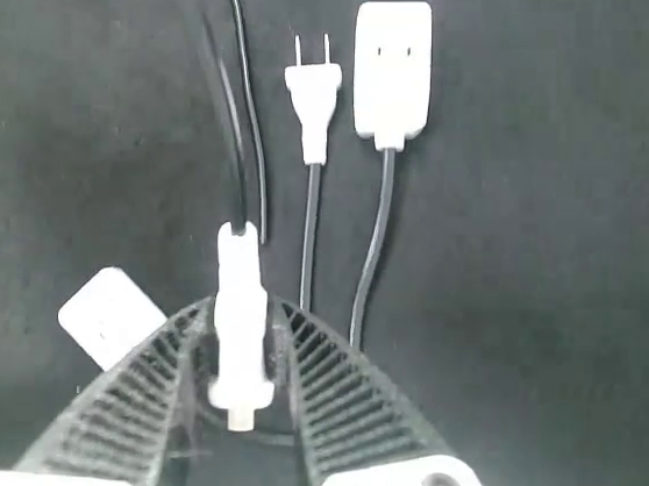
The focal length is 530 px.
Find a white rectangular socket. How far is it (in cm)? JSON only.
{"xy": [394, 29], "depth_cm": 21.6}
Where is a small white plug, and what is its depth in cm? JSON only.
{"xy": [242, 390], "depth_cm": 12.3}
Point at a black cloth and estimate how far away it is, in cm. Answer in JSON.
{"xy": [71, 163], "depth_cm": 24.0}
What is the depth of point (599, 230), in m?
0.222
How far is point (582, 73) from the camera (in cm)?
22.8
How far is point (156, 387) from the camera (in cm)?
9.8
